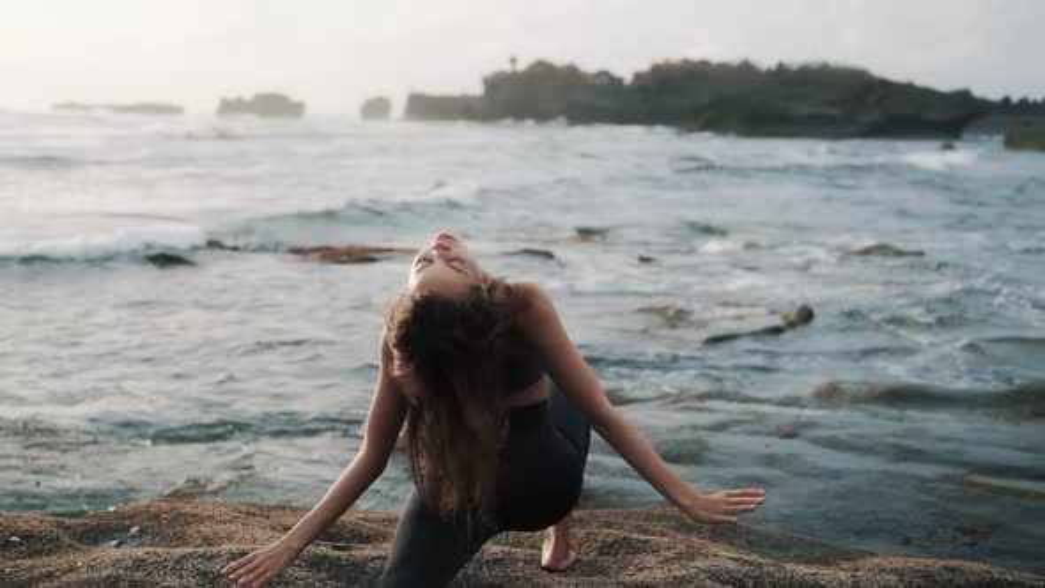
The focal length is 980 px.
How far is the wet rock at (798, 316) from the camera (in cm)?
959.4
